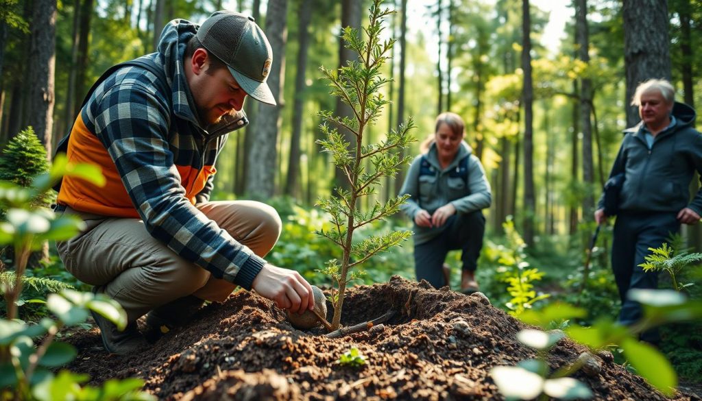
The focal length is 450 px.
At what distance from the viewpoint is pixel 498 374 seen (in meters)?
1.05

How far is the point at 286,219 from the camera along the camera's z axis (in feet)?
28.5

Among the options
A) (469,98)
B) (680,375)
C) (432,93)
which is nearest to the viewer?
(680,375)

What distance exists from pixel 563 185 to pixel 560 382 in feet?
92.6

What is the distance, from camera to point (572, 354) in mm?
2229

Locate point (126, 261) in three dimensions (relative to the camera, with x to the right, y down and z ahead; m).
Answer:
(-1.30, 0.35, 2.63)

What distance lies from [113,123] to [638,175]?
4.44 meters

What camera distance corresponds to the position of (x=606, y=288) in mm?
5898

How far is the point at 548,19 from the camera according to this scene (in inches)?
745

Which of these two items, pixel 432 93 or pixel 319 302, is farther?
pixel 432 93

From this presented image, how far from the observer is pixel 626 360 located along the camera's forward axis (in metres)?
3.09

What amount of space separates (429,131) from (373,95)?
821 inches

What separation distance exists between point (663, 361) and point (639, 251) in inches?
153

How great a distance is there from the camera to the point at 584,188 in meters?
8.79

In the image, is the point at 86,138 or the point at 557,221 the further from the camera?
the point at 557,221

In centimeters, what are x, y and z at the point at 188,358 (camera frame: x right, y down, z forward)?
(-64, 63, 181)

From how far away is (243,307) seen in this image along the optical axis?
2.72 meters

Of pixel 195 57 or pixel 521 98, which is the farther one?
pixel 521 98

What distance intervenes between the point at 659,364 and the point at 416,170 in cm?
423

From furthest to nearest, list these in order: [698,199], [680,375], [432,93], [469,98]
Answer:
[432,93]
[469,98]
[698,199]
[680,375]

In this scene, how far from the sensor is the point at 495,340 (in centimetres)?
221

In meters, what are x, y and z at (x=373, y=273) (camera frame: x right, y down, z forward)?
(0.29, 0.93, 5.84)

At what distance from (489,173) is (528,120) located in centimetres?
1250
